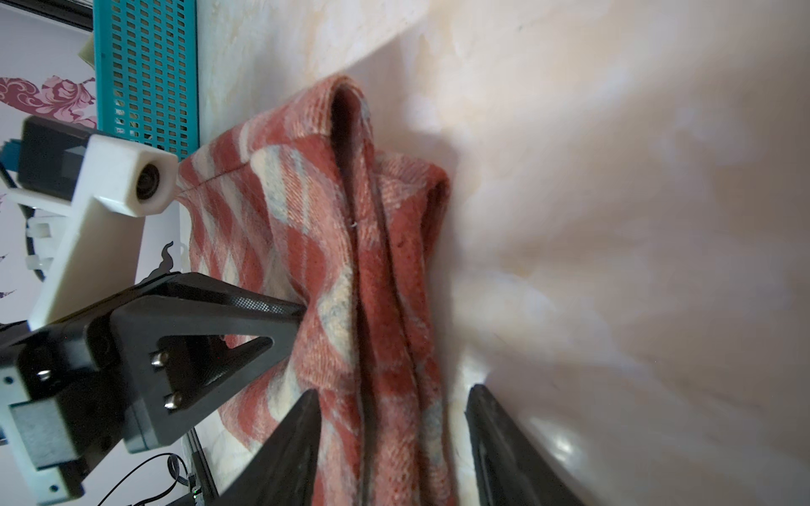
Report the horizontal and vertical correction that brings the gripper in line with the cloth seen at (x=316, y=206).
Left by 3.4 cm, up by 5.0 cm.
How far is the cloth seen at (x=316, y=206) beyond where the jaws currently end, along the gripper axis?
4.7 cm.
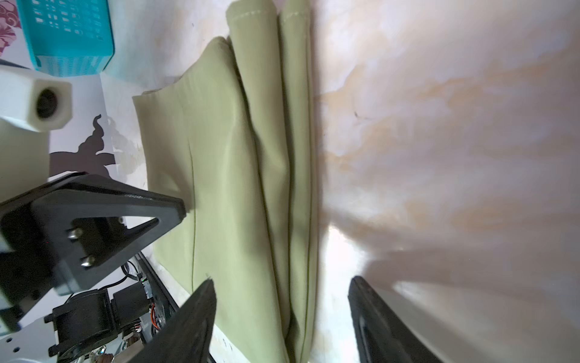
Report the horizontal and vertical correction that brings the gripper in line with the cloth seen at (x=244, y=171).
Left by 2.3 cm, up by 3.9 cm.
How far is the cloth seen at (x=244, y=171) beyond where the jaws currently end, along the gripper axis?
4.1 cm.
